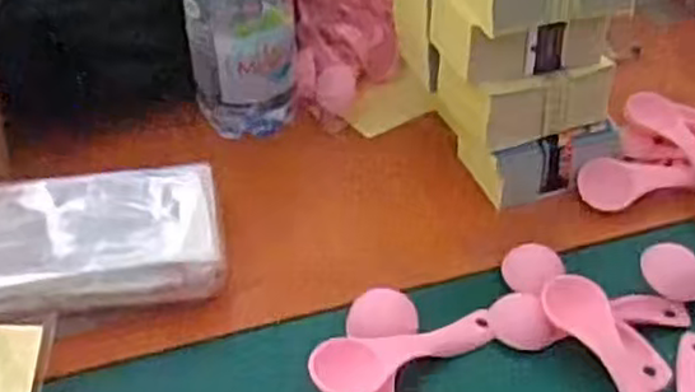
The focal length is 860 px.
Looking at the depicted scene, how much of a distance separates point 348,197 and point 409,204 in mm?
39

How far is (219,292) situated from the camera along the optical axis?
469 mm

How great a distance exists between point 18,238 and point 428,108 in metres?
0.278

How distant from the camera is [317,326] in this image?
0.460m

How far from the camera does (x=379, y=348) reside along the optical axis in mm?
422

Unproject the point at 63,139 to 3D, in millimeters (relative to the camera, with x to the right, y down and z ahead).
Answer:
(-176, -36, 557)

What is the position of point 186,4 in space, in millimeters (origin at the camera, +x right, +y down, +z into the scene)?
(-95, -113, 518)

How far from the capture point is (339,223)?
0.524 metres

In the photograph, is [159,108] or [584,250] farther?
[159,108]

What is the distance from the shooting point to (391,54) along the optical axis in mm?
622

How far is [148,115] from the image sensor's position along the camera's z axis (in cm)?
57.0

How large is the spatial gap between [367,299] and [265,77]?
0.553ft

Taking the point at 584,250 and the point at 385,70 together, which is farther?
the point at 385,70

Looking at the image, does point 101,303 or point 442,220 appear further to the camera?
point 442,220

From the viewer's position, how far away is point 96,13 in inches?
21.78

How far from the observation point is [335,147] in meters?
0.580

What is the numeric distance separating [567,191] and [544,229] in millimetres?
40

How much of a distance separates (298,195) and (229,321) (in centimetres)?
10.9

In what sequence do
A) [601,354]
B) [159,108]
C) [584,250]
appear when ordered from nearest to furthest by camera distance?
[601,354]
[584,250]
[159,108]

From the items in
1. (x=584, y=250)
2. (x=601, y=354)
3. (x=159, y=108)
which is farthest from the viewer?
(x=159, y=108)

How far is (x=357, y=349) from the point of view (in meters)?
0.420

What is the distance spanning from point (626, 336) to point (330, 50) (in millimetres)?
287

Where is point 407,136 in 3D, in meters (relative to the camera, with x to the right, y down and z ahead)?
(0.042, -0.041, 0.589)
